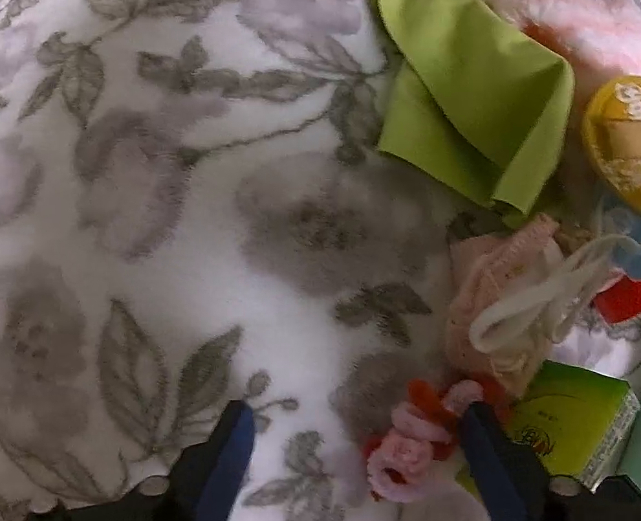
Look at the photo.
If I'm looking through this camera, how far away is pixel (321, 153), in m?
0.148 meters
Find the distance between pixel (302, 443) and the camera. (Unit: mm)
128 millimeters
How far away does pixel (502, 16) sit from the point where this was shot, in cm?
12.3 centimeters
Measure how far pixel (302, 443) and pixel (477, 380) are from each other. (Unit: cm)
6.6 centimeters
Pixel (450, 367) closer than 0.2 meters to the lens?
yes
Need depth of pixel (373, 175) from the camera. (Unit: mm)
149 millimeters
